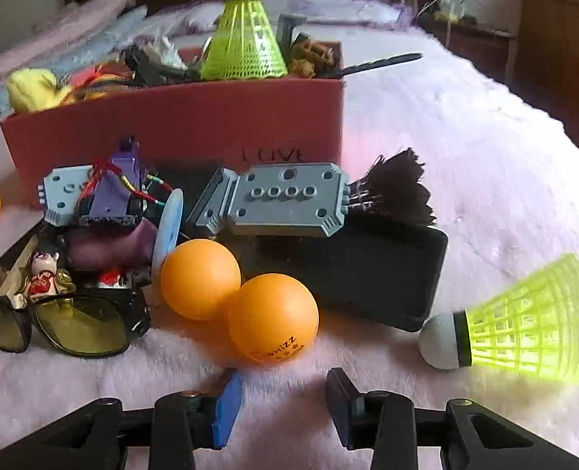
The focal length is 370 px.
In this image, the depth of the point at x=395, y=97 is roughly 48.3 centimetres.
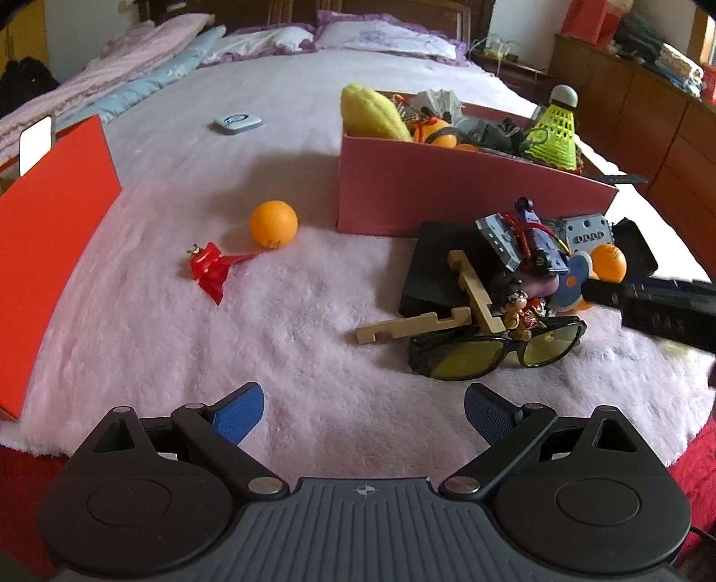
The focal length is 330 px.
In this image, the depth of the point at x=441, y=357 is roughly 20.8 centimetres.
